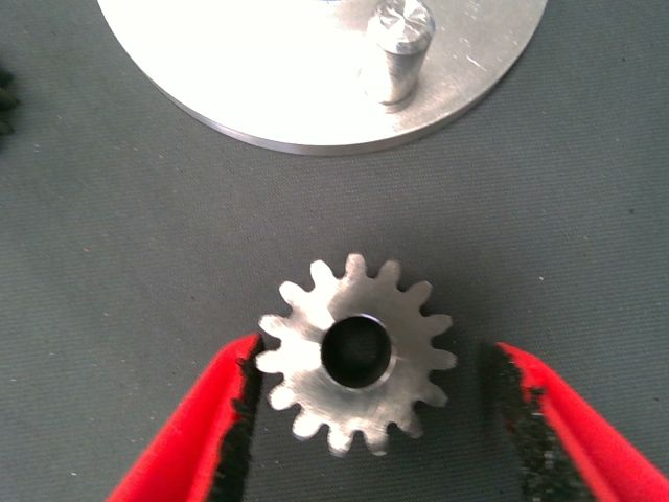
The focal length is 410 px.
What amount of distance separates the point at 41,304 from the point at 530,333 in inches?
5.16

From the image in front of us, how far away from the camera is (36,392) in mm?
104

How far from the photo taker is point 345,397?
0.08m

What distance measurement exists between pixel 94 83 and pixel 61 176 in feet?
0.09

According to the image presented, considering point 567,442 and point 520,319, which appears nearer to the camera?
point 567,442

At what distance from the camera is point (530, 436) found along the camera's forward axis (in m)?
0.08

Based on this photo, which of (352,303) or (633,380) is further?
(633,380)

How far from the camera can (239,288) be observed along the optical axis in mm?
109

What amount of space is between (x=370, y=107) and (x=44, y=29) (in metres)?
0.10

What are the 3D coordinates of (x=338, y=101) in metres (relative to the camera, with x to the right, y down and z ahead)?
(-0.001, -0.042, 0.110)

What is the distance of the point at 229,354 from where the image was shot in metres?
0.10

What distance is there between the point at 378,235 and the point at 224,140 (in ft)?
0.17

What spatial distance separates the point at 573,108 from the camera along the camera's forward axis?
0.12 m

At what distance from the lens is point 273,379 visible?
105 millimetres

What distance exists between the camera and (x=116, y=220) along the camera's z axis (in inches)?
4.35

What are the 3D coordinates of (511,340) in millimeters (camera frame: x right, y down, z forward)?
(46, 23, 109)

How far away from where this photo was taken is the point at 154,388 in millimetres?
104

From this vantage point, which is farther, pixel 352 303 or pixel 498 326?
pixel 498 326

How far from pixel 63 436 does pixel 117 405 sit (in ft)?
0.05

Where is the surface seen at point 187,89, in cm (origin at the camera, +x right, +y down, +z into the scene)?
(-4.2, -4.5, 11.0)

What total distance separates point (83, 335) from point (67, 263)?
20mm
